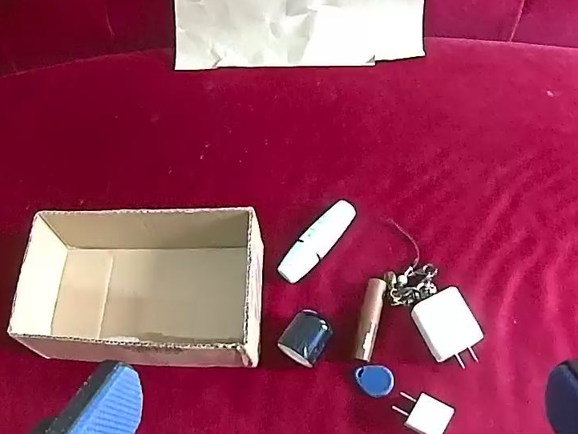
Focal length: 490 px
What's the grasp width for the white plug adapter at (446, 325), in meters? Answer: About 0.046 meters, judging by the image.
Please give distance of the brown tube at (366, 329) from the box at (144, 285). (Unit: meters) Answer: 0.209 meters
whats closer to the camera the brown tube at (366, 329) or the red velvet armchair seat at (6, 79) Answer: The brown tube is the nearer one.
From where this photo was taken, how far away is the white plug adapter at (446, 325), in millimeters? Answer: Close to 402 millimeters.
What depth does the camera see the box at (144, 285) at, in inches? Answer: Around 17.0 inches.
